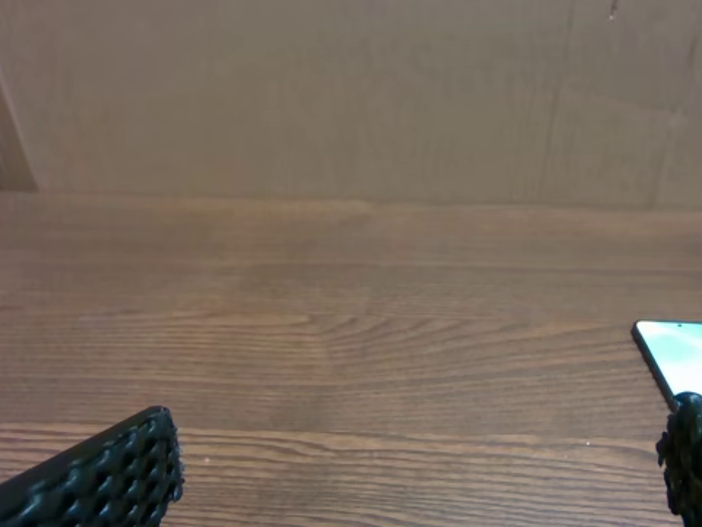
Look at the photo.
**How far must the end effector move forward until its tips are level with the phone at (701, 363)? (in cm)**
20.8

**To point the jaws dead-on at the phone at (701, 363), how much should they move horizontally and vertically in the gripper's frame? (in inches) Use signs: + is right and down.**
(+8.5, +5.7)

